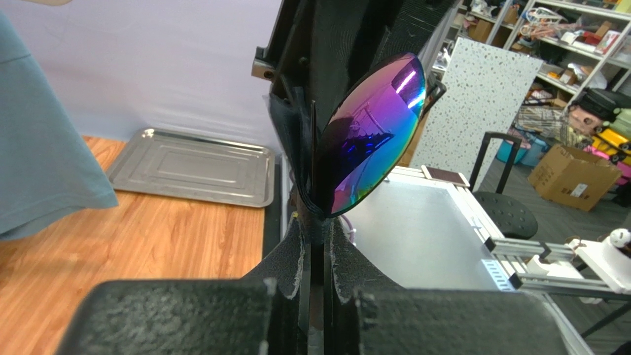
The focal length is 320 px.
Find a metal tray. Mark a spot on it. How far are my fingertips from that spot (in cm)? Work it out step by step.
Where the fingertips would meet: pixel (318, 221), depth ≈ 14.9 cm
Metal tray: pixel (174, 164), depth ≈ 74.7 cm
Forward = object depth - fingertip depth = 74.7 - 14.9 = 59.8 cm
Right of the fingertips ≈ -34.0 cm
Down from the fingertips ≈ -5.7 cm
Total distance = √(forward² + right² + down²) = √(59.8² + (-34.0)² + (-5.7)²) = 69.0 cm
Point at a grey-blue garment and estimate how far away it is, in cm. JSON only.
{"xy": [53, 180], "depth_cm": 40.5}
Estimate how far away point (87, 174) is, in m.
0.416
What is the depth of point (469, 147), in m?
2.586
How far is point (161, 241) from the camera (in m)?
0.567
